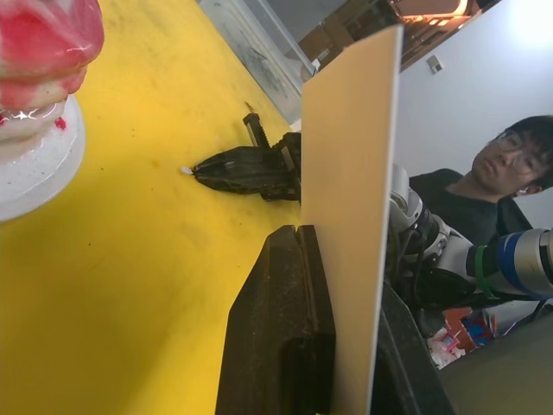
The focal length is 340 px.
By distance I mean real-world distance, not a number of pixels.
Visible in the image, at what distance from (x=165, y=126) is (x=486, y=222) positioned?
3.011 ft

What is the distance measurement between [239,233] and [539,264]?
0.27 metres

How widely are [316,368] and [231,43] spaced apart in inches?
20.12

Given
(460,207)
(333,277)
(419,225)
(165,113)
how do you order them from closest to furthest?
(333,277) < (165,113) < (419,225) < (460,207)

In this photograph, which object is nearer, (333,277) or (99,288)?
(333,277)

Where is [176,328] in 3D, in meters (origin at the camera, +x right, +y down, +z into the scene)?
(-0.048, 0.056, 0.158)

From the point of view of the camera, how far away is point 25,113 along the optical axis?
0.362 feet

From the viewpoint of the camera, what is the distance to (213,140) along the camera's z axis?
281 mm

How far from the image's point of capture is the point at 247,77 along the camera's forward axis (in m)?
0.45

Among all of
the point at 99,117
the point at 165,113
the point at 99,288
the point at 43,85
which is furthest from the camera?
the point at 165,113

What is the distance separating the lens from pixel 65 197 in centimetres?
14.6

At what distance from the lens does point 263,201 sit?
293mm

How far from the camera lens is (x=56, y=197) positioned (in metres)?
0.14

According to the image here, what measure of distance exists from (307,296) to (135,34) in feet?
0.92

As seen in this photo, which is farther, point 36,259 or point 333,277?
point 36,259

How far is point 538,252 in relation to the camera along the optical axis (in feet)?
1.00

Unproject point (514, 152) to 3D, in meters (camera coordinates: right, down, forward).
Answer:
(0.627, -0.150, 0.890)

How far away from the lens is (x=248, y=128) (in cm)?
31.7

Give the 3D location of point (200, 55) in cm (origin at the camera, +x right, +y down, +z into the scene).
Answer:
(-8.2, -15.9, 34.8)

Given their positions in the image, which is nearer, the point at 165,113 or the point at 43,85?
the point at 43,85

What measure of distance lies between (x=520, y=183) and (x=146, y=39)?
0.98 metres

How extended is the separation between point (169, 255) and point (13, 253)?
0.07 m

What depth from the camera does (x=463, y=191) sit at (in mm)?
932
